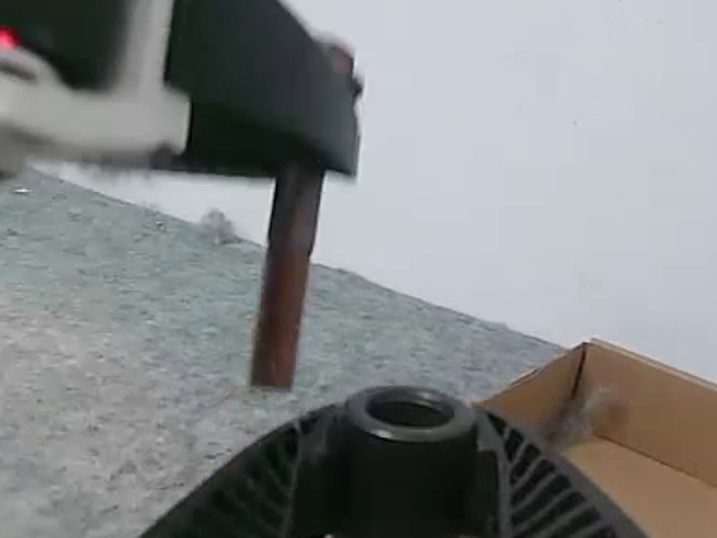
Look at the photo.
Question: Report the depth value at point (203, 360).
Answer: 40 centimeters.

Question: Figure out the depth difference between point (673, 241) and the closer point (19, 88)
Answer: 35 centimeters.

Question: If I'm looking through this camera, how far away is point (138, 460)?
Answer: 31 centimeters.

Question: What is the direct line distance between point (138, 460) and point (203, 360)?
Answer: 9 centimeters.

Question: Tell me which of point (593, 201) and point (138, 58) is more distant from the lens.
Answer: Point (593, 201).

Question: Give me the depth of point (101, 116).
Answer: 10 centimeters.

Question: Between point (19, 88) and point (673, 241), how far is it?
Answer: 40 centimeters.

